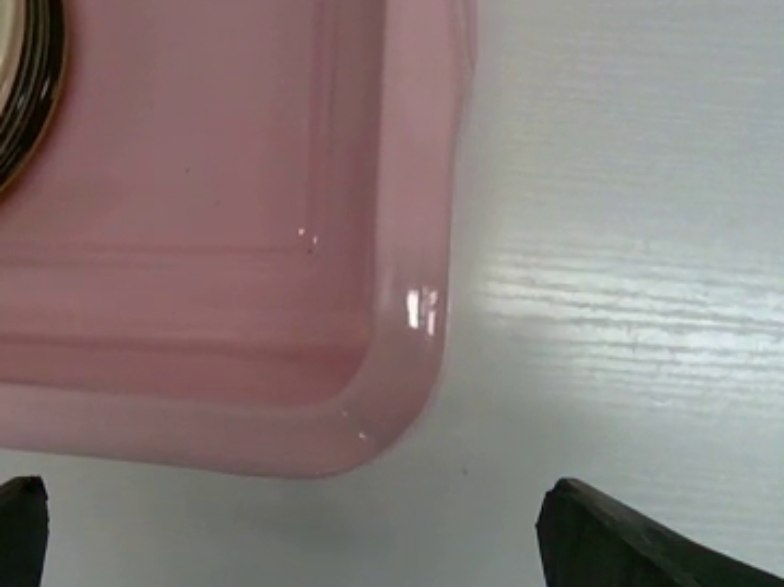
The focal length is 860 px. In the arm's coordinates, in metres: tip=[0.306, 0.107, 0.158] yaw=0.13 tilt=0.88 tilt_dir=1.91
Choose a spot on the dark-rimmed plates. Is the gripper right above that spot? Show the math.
Dark-rimmed plates: pixel (40, 48)
Going straight down, the gripper lands at: (329, 475)
Offset right in the picture: about -0.131 m
Offset up in the picture: about 0.141 m
Picture right, in the arm's axes = (cos(yaw), sin(yaw)) = (cos(0.13), sin(0.13)) = (0.992, 0.130)
Picture up, in the arm's axes = (-sin(yaw), cos(yaw)) = (-0.130, 0.992)
Move = offset right * picture right + offset up * picture up = -0.131 * (0.992, 0.130) + 0.141 * (-0.130, 0.992) = (-0.148, 0.123) m
Target = tip + move = (0.306, 0.107) + (-0.148, 0.123) = (0.158, 0.230) m
Length of the move = sqrt((-0.148)^2 + 0.123^2) = 0.192 m
Lined up (within 0.02 m)? 0.192 >= 0.02, so no
